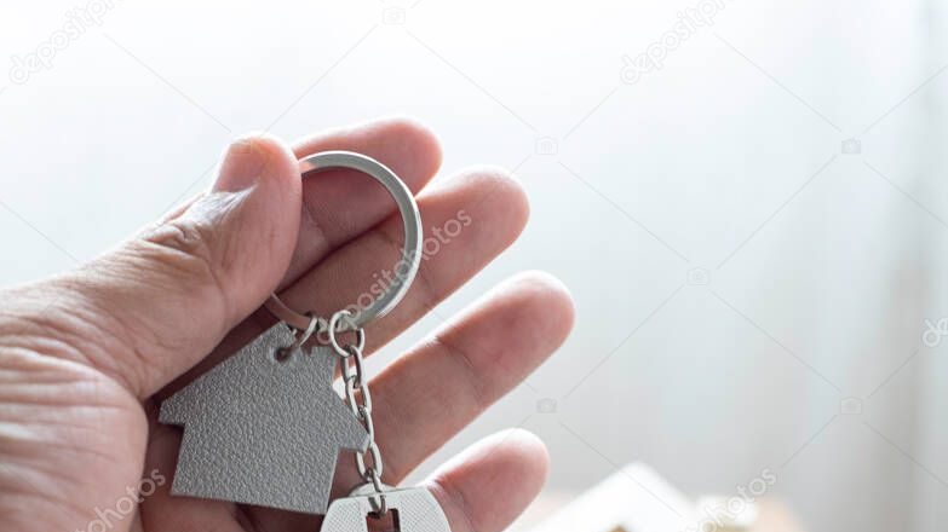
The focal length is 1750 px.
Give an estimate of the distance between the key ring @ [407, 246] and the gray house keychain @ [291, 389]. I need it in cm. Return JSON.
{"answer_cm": 3.0}
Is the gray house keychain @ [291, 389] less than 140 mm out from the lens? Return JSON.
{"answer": false}
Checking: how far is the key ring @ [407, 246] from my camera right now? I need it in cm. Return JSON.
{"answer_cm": 27.6}
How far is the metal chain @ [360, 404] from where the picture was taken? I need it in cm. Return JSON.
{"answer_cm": 28.0}
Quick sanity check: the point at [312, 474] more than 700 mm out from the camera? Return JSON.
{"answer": false}
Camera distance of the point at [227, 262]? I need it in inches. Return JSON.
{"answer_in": 10.6}
